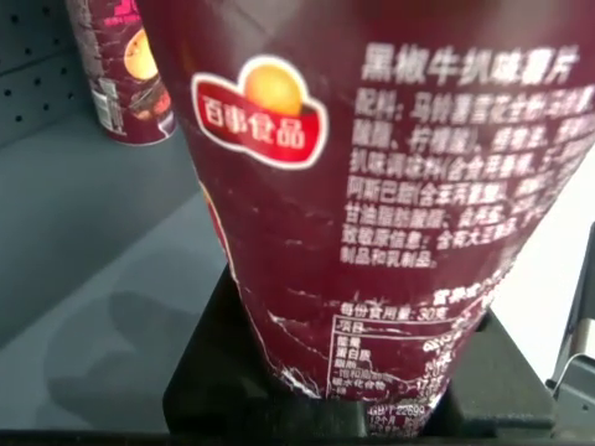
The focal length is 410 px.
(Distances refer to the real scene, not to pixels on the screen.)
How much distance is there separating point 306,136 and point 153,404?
0.23 metres

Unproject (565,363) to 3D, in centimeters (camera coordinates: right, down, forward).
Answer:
(27.4, 14.3, 40.8)

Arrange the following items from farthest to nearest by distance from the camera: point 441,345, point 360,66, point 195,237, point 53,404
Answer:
point 195,237 > point 53,404 > point 441,345 > point 360,66

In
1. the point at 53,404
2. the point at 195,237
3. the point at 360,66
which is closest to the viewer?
the point at 360,66

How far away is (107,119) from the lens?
347 mm

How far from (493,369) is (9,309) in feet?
0.91

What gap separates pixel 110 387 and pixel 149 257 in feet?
0.30

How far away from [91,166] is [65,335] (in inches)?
5.98

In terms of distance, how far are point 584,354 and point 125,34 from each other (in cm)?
50.0

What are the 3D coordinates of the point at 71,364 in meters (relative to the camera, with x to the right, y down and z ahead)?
(-0.130, 0.082, 0.235)

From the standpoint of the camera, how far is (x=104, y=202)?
1.044 feet

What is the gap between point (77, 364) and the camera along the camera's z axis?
0.774 feet

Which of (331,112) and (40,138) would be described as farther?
(40,138)

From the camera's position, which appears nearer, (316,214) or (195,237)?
(316,214)

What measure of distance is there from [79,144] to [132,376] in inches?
8.58

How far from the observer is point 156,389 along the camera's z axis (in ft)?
0.77

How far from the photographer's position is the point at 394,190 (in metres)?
0.04

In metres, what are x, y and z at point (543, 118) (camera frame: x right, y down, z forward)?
(0.023, -0.010, 0.037)

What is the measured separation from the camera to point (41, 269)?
10.73 inches

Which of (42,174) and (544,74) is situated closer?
(544,74)

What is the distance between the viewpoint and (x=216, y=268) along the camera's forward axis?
297 mm

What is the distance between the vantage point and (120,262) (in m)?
0.29

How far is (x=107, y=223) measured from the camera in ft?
1.00
